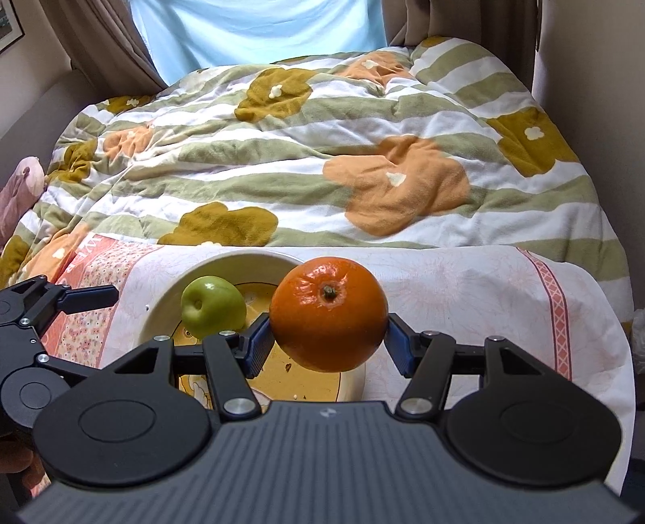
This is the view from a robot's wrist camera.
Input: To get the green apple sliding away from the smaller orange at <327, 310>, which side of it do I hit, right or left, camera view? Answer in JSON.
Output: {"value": "right"}
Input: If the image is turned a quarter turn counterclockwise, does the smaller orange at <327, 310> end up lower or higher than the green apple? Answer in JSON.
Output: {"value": "higher"}
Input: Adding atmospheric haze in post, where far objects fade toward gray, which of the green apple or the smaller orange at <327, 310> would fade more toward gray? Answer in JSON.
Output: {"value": "the green apple"}
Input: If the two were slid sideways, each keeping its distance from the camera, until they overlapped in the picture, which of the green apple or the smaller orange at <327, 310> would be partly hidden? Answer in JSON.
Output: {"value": "the green apple"}
